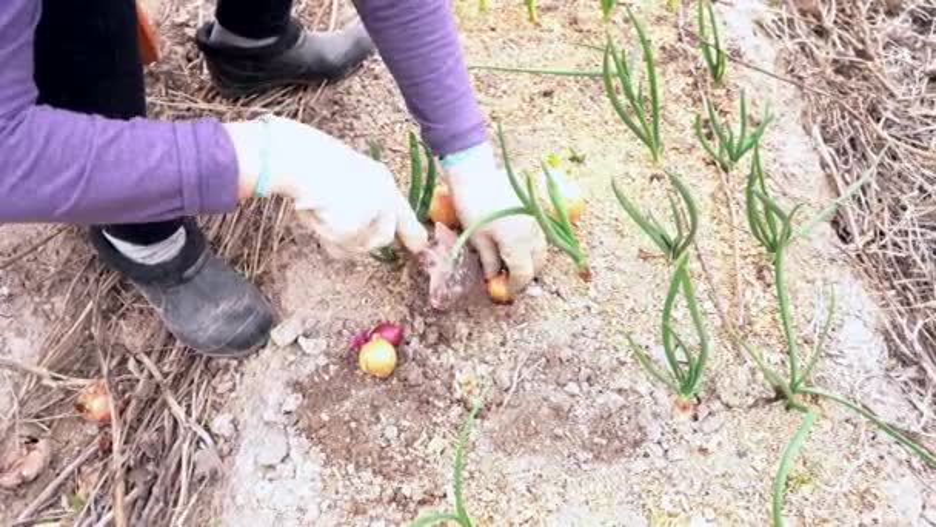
the black rubber boot at [197, 296]–the point at [433, 36] distance ... 0.42 m
direct distance the white gardening glove at [327, 185]–the point at [340, 402] ... 0.32 m
far object the white gardening glove at [327, 185] vs the black rubber boot at [197, 296] ... the black rubber boot
the point at [322, 8] depth ... 2.17 m
